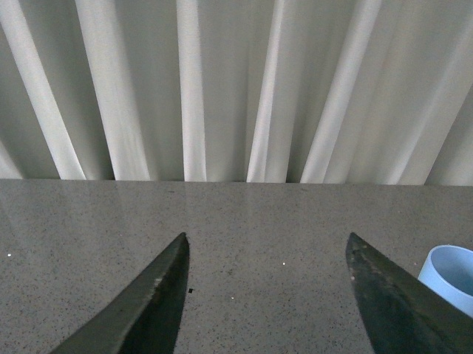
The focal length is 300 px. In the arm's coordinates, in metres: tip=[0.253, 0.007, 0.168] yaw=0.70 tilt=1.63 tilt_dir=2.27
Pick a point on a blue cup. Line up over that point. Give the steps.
Blue cup: at (447, 269)
Where the gripper would land: below the picture
Offset right in the picture ≈ 0.253 m
Offset up in the picture ≈ 0.183 m
Picture right, in the arm's axes = (cos(yaw), sin(yaw)) = (cos(0.70), sin(0.70)) = (0.765, 0.644)
Picture up, in the arm's axes = (-sin(yaw), cos(yaw)) = (-0.644, 0.765)
Move = offset right × picture right + offset up × picture up = 0.253 × (0.765, 0.644) + 0.183 × (-0.644, 0.765) = (0.076, 0.303) m
Goal = tip + move = (0.253, 0.007) + (0.076, 0.303) = (0.329, 0.310) m
Length of the move = √(0.076² + 0.303²) = 0.312 m
Already lined up (within 0.02 m)? 0.312 ≥ 0.02, so no
